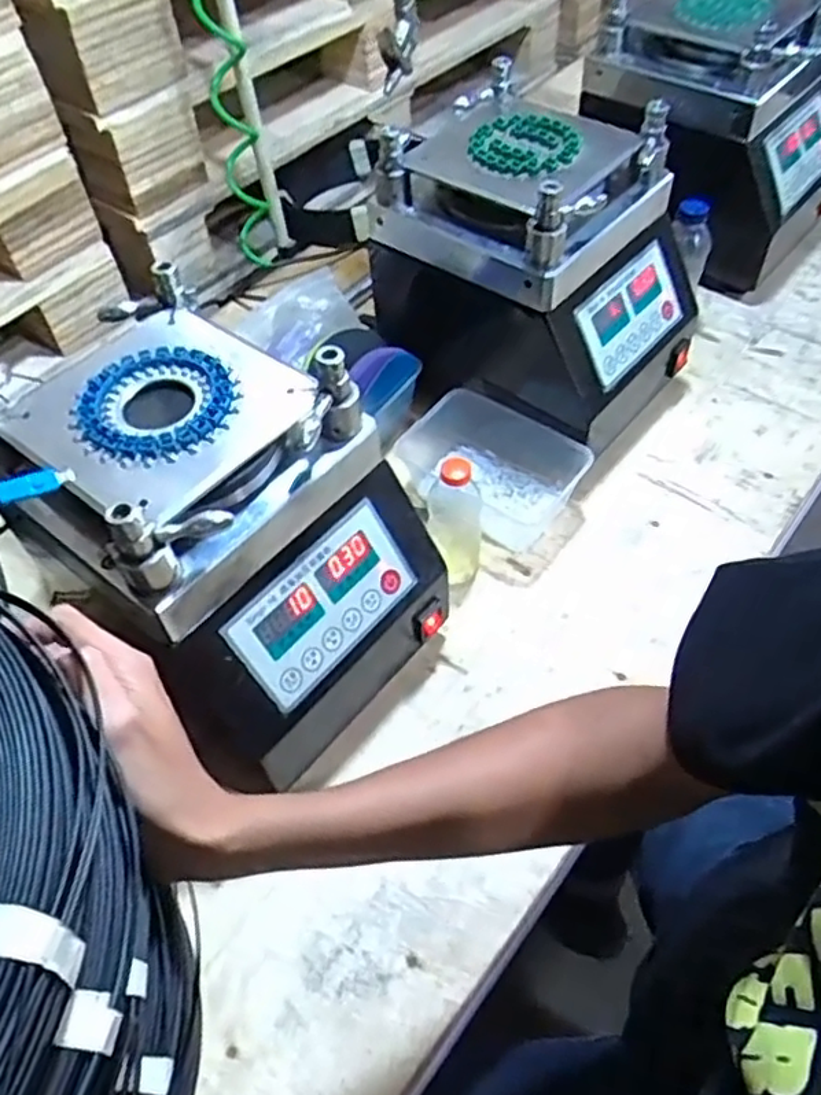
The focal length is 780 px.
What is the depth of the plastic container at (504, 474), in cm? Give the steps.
Endpoints: (422, 415), (568, 541)
Real size ≈ 20.1 cm
Apparent size = √((568 − 422)² + (541 − 415)²) = 193 px
Depth = focal length × real size ÷ apparent size = 780 × 20.1 ÷ 193 = 81.2 cm
